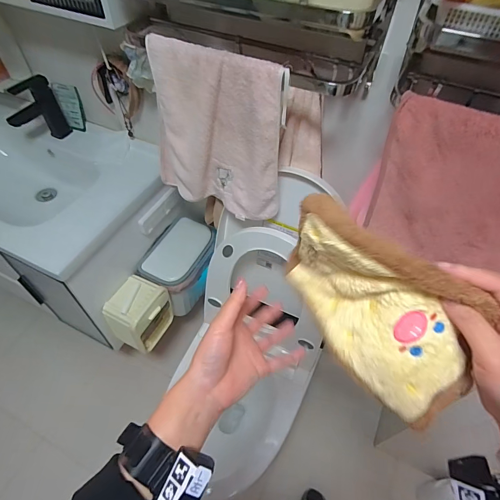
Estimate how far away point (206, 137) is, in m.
0.673
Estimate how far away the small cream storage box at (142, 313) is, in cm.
105.3
